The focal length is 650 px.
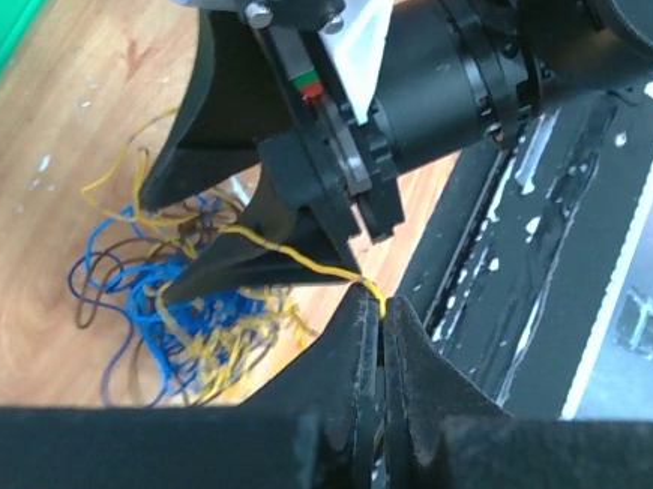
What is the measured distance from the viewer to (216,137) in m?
0.261

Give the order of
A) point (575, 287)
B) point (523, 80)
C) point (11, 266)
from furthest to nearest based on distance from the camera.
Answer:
point (575, 287) > point (11, 266) > point (523, 80)

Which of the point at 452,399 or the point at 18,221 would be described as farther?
the point at 18,221

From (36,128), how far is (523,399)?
1.128 feet

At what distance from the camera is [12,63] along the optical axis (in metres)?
0.345

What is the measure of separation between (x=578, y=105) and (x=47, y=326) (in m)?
0.385

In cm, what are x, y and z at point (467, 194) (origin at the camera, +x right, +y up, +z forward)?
(9.8, 3.5, 44.0)

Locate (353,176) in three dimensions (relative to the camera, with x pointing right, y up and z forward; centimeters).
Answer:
(0.8, 1.9, 18.1)

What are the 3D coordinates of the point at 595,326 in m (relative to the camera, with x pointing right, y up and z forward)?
(0.199, -0.060, 0.464)

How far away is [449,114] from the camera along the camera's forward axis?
0.207m

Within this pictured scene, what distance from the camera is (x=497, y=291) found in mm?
440

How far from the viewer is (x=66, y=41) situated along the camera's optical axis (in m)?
0.354

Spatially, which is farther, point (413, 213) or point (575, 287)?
point (575, 287)

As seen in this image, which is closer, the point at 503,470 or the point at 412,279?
the point at 503,470

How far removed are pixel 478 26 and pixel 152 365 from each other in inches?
10.00

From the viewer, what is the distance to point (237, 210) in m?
0.377

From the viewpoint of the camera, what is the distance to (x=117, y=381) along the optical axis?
35.7cm

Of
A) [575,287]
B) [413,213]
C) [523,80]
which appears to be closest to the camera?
[523,80]

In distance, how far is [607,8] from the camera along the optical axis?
0.138m

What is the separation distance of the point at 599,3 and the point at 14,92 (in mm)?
303

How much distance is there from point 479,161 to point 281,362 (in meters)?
0.193

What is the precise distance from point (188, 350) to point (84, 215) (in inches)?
3.55

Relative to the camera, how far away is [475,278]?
436 mm
